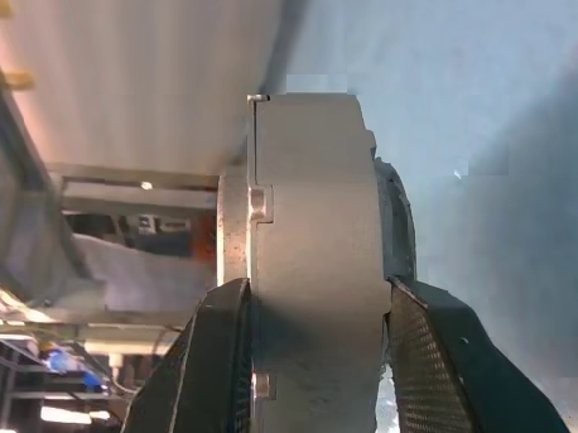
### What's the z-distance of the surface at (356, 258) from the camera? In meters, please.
about 0.092m

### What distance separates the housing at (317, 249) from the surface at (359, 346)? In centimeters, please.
about 2.1cm

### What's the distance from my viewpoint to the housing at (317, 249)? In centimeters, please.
about 9.2cm

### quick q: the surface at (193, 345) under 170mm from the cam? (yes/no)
yes

